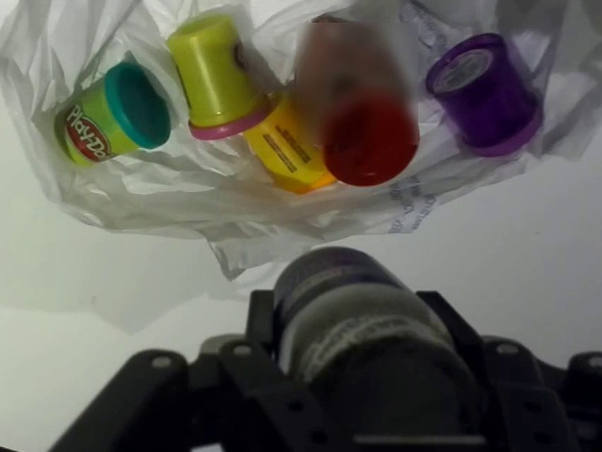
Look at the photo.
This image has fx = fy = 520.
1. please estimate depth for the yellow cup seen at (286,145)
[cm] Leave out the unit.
30.6
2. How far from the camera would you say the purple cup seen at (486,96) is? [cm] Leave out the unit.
29.7
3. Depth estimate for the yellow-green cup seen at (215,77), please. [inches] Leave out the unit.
10.8
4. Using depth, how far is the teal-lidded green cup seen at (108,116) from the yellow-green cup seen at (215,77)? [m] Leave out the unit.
0.063
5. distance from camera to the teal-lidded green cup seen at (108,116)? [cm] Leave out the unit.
28.6
